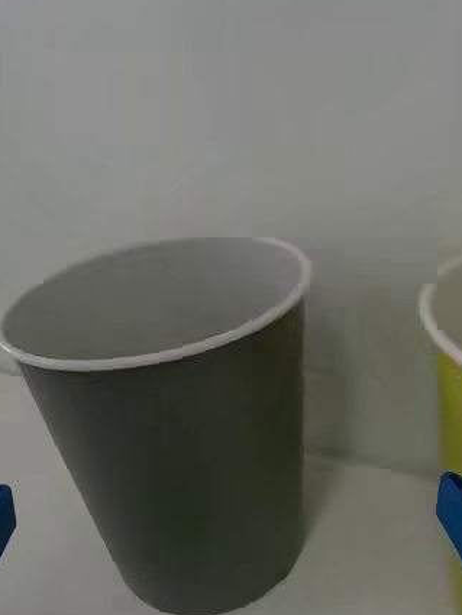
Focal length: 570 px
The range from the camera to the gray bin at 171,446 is 0.319 m.
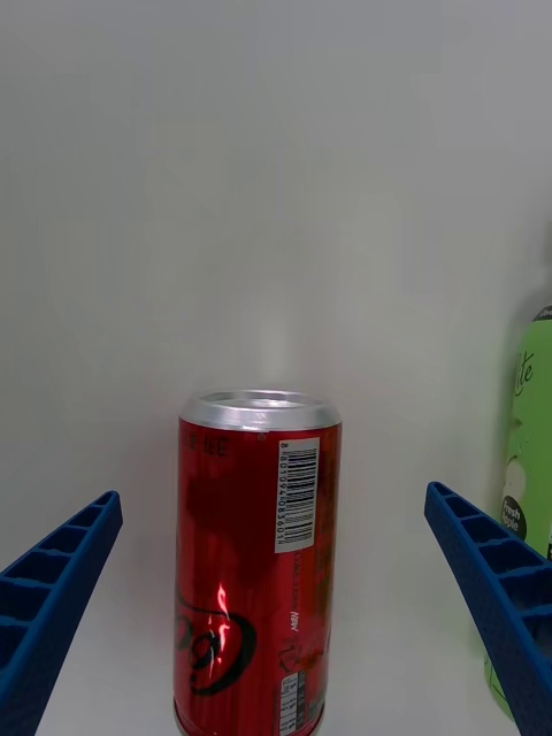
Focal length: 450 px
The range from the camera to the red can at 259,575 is 0.126 m.
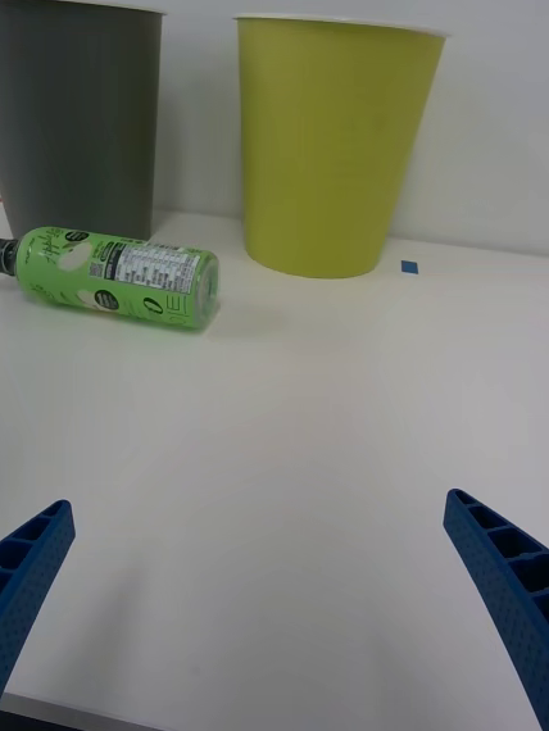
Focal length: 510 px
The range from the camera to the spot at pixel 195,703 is 0.185 m.
